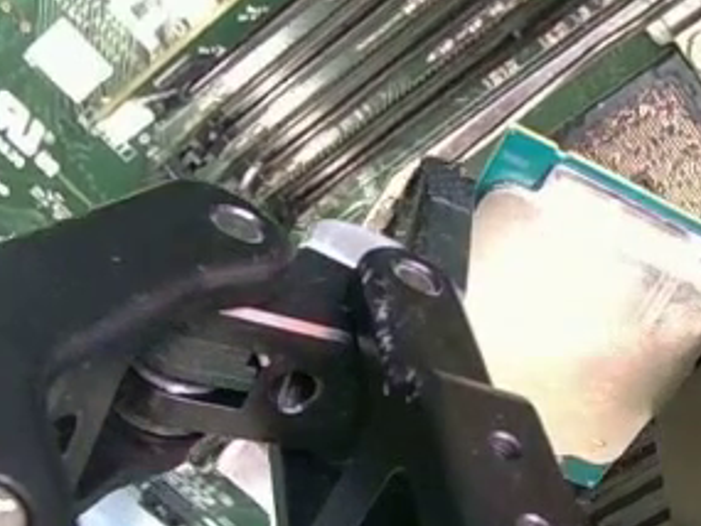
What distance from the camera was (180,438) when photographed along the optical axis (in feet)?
0.337

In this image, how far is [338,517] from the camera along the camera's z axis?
0.097m

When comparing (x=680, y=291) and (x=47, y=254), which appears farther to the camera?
(x=680, y=291)

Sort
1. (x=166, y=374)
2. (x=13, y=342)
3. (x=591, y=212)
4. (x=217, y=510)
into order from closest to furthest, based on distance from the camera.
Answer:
(x=13, y=342), (x=166, y=374), (x=591, y=212), (x=217, y=510)

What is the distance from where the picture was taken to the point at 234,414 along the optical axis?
0.344ft

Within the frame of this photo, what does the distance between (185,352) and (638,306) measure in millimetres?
69

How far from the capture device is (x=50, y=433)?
0.074 meters

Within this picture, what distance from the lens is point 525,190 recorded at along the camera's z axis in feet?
0.443

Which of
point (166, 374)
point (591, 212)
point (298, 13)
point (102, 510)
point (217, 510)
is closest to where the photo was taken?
point (166, 374)

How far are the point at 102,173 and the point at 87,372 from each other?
5.51 inches

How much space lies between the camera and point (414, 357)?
0.312ft

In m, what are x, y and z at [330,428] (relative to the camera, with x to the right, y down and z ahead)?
(-0.002, 0.018, 0.108)

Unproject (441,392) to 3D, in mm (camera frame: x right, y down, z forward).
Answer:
(8, 12, 88)

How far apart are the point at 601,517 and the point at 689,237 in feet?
0.407

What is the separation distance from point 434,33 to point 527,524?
0.432 ft

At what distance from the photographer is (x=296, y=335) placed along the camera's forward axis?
0.345 feet

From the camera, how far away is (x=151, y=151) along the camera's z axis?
21.5 cm

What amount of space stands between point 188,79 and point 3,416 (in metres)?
0.128

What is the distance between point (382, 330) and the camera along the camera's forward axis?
0.327ft

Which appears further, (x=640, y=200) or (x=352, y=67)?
(x=352, y=67)

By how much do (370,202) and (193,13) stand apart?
0.050 m

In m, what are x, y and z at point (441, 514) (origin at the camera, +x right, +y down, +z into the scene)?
(0.007, 0.020, 0.077)

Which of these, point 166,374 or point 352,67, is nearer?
point 166,374
